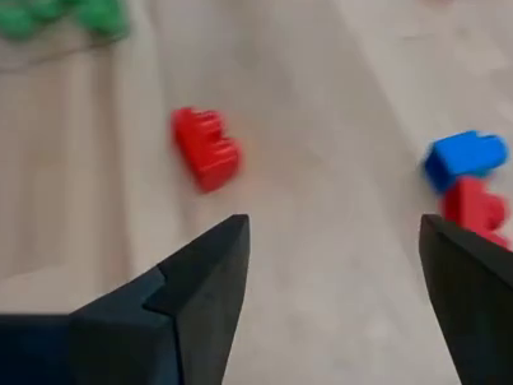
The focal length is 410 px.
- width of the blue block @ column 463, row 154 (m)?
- 0.033m
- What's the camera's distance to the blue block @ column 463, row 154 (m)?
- 0.307m
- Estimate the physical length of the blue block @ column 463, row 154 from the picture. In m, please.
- 0.063m
